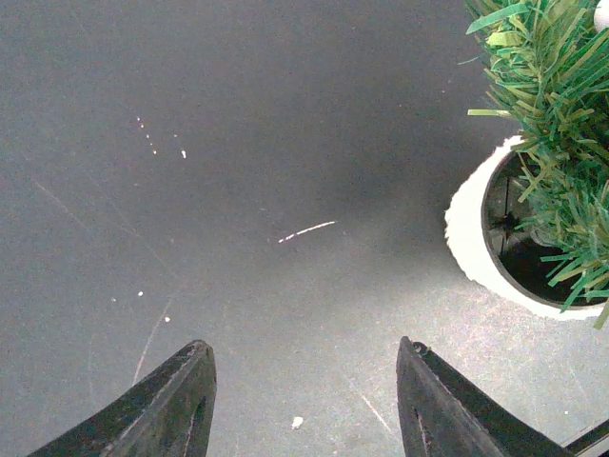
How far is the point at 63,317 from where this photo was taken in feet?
0.84

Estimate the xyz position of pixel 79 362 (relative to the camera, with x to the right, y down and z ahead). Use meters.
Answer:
(-0.155, 0.090, 0.254)

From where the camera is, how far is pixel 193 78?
0.866 ft

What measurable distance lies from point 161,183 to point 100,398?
15.3 cm

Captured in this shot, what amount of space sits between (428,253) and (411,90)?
116mm

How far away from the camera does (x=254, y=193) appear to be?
260mm

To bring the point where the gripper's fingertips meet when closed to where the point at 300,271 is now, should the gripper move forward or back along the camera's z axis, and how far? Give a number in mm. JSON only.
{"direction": "forward", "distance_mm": 162}

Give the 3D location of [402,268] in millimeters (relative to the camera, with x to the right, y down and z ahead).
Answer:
(67, 26, 259)

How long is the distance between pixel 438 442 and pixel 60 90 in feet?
1.02

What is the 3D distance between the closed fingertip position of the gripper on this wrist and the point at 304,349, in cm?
16.7

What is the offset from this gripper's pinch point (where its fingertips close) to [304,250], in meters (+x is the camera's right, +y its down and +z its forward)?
(-0.002, -0.019, 0.163)

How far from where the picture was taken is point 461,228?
0.749 ft

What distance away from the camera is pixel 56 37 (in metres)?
0.27

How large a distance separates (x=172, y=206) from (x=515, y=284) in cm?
21.6

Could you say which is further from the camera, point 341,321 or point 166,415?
point 341,321

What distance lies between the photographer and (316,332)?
0.26m

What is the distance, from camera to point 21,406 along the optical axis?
0.25 m

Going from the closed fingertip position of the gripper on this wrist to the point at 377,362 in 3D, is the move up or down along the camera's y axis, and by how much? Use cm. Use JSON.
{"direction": "down", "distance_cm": 5.7}

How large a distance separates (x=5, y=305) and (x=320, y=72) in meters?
0.27

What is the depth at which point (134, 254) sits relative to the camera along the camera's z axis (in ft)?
0.84

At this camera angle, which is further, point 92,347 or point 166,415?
point 92,347

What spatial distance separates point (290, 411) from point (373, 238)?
13.1cm

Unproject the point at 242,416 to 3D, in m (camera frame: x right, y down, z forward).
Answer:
(-0.043, 0.127, 0.253)

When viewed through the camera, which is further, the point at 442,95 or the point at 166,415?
the point at 442,95

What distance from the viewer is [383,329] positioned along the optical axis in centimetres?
25.7
